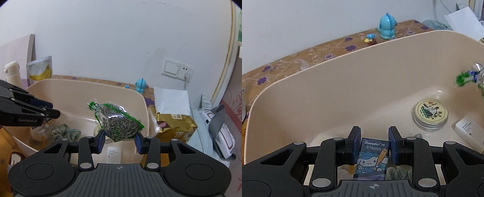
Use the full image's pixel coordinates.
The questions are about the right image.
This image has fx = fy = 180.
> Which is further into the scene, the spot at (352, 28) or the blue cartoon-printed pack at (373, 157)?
I think the spot at (352, 28).
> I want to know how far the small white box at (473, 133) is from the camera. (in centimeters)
Estimated at 22.2 cm.
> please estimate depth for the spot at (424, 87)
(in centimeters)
Approximately 29.5 cm.
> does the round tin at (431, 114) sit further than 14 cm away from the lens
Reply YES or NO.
YES
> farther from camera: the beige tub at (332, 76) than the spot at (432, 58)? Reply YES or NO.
NO
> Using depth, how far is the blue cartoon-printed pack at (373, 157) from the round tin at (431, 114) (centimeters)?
~16.3 cm
